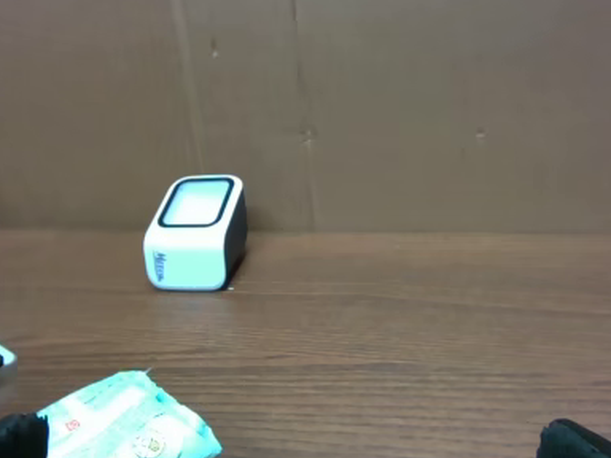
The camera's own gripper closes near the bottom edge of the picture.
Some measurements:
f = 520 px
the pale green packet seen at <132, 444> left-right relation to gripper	left
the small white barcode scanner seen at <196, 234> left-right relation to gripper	left
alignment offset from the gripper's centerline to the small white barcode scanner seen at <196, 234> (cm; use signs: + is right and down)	(-10.0, 12.8)
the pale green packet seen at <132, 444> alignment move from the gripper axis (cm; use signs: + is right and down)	(-6.7, 9.0)
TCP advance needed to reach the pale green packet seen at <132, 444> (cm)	9.0
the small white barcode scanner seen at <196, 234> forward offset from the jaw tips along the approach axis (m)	0.410
